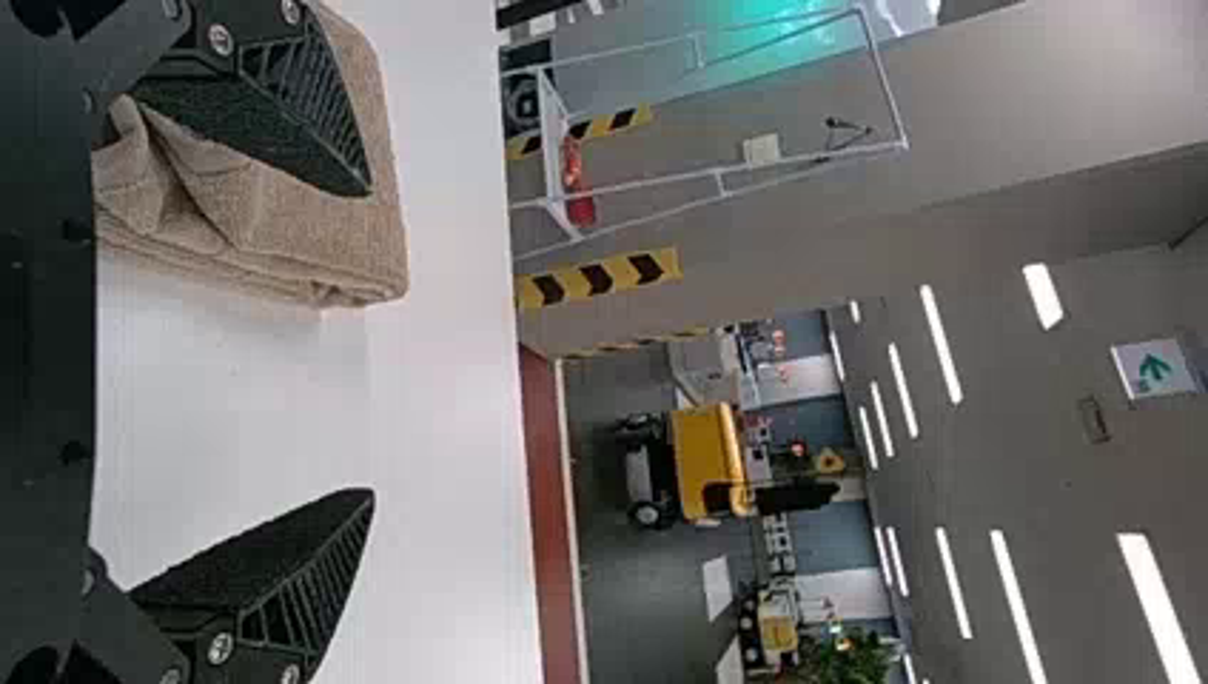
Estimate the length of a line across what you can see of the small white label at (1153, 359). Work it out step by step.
Real size ~ 22.0 cm
Edges: (1151, 340), (1158, 394)
Apparent size = sqrt((1158 - 1151)**2 + (394 - 340)**2) = 54 px
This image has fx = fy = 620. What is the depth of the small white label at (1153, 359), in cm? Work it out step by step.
Depth = focal length * real size / apparent size = 620 * 22.0 / 54 = 252.6 cm
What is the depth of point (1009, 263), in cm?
253.2
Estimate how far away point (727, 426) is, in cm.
404.9
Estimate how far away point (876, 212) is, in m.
2.041
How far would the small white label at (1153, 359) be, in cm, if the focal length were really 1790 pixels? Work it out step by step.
Depth = focal length * real size / apparent size = 1790 * 22.0 / 54 = 729.3 cm
